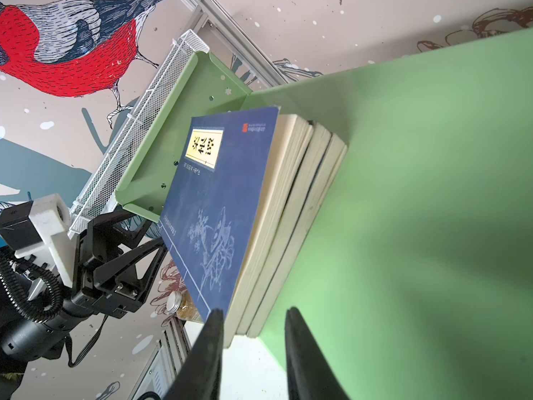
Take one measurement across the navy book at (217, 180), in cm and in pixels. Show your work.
True span ~ 13.0 cm
Edges: (188, 290), (236, 112)
Span in pixels = sqrt((236 - 188)**2 + (290 - 112)**2) = 184 px
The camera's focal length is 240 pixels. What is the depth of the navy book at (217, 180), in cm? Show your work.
Depth = focal length * true span / span in pixels = 240 * 13.0 / 184 = 17.0 cm
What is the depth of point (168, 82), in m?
0.559
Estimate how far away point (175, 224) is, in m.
0.239
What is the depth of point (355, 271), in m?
0.125
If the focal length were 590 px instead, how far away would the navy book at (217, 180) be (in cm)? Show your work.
Depth = focal length * true span / span in pixels = 590 * 13.0 / 184 = 41.7 cm
